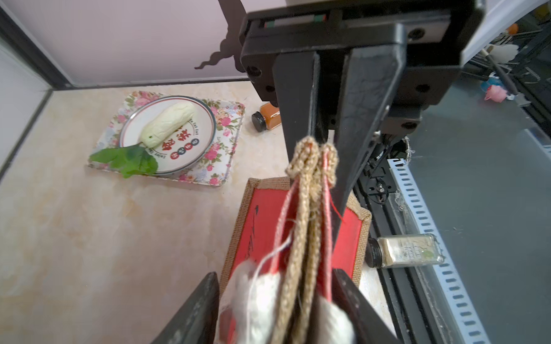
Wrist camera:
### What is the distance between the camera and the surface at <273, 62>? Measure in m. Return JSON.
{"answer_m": 0.107}

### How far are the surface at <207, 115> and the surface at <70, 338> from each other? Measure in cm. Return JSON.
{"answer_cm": 41.1}

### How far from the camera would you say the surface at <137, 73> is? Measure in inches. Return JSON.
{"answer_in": 23.2}

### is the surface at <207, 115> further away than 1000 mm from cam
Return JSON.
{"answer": false}

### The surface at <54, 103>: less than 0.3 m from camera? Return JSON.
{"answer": false}

